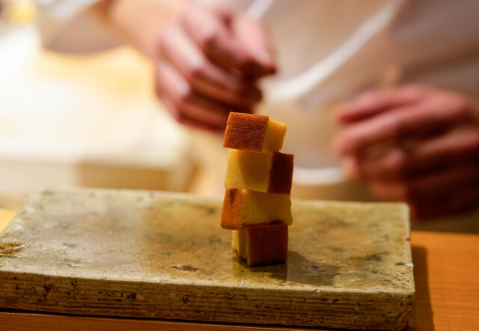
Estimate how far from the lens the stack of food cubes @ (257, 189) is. I'd say 50 cm.
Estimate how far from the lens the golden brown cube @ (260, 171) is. I'd say 50 cm.
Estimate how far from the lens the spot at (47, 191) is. I'd say 59 cm.
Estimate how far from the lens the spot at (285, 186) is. I'd say 51 cm.
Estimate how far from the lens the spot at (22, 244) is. I'd say 52 cm.
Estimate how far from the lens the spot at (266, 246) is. I'd say 51 cm.
